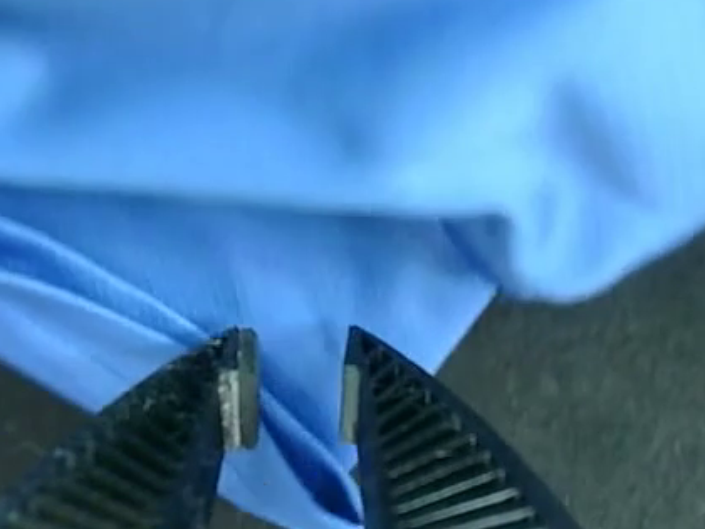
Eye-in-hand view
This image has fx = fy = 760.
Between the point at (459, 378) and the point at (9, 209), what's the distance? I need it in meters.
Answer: I get 0.086 m.
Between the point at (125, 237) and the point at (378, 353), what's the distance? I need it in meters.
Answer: I get 0.047 m.
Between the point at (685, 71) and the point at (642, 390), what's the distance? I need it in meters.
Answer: I get 0.062 m.
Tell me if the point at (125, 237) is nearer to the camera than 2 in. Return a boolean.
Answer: False
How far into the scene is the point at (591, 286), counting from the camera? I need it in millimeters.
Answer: Roughly 127 mm.
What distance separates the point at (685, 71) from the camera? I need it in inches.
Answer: Approximately 4.4 in.
